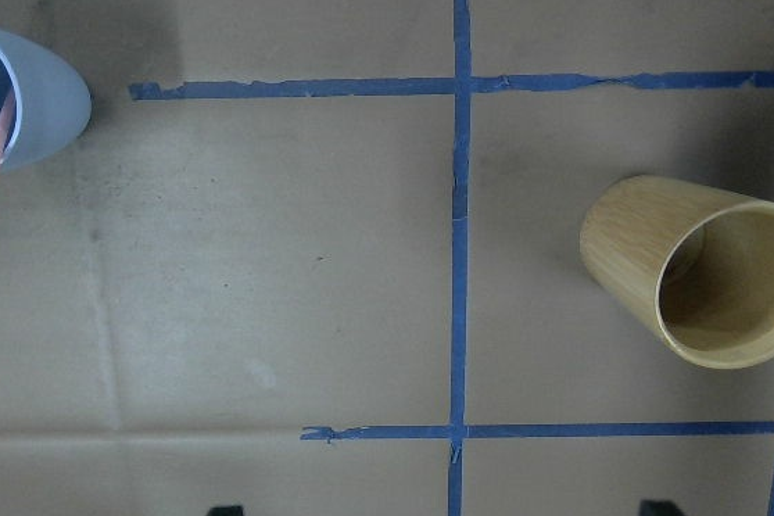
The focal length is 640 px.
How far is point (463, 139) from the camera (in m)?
0.407
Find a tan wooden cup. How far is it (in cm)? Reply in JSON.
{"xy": [705, 272], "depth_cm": 40.7}
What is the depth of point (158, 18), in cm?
39.1
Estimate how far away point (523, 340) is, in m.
0.442
